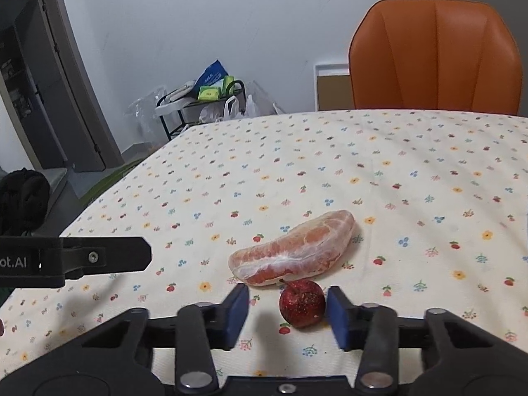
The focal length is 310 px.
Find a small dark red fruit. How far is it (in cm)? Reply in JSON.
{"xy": [302, 302], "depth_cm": 15.7}
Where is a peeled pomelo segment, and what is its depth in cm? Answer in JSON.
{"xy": [297, 250], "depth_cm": 18.5}
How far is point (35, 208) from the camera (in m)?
1.065
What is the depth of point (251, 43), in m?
1.688
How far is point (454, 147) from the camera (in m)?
0.281
